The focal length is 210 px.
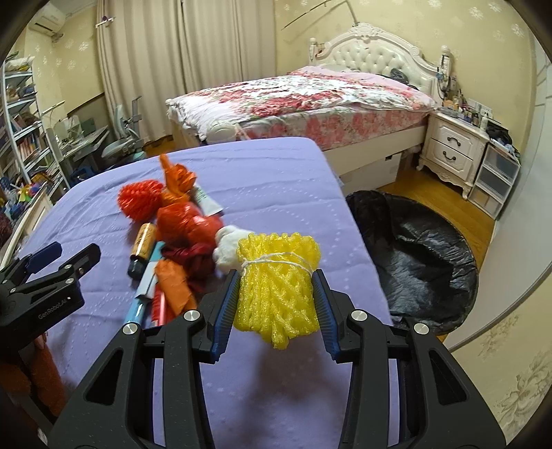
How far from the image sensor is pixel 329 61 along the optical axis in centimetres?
206.9

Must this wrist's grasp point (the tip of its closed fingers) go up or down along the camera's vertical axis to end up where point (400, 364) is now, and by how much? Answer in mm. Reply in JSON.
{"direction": "down", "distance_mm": 18}

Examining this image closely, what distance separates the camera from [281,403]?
0.351ft

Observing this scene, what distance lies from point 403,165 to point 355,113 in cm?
90.9

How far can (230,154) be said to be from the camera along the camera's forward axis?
389 millimetres

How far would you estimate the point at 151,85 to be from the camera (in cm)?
192.4

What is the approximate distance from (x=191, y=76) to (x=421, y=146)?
107.41 inches

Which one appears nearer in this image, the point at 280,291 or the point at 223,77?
the point at 280,291

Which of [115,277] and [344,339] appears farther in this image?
[115,277]

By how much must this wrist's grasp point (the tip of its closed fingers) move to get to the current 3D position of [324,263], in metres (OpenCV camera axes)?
(0.043, 0.001, 0.062)

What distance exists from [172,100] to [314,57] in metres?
1.973

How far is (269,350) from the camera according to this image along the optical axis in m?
0.138

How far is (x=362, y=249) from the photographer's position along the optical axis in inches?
7.86

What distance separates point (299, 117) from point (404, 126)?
34.62 inches

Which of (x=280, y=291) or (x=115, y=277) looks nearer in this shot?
(x=280, y=291)

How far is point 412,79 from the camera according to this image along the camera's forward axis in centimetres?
136.8

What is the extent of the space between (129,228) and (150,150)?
9.196 ft

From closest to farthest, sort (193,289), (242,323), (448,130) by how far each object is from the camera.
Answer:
(242,323) < (193,289) < (448,130)

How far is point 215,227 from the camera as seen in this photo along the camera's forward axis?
20.6 cm

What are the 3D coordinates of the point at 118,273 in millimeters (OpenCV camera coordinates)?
(-188, 59, 195)

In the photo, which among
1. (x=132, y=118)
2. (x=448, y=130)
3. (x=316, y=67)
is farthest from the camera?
(x=316, y=67)

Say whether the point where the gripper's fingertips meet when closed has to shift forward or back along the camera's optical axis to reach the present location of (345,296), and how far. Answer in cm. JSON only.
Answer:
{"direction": "back", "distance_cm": 3.8}

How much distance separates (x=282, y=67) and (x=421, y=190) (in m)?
2.770

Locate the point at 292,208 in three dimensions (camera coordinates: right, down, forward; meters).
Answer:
(0.018, -0.017, 0.254)

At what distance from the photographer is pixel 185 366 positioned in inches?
1.95

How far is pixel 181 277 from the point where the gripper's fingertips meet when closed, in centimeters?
8.5

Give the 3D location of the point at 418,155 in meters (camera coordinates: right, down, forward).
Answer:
(1.220, -0.579, 1.472)
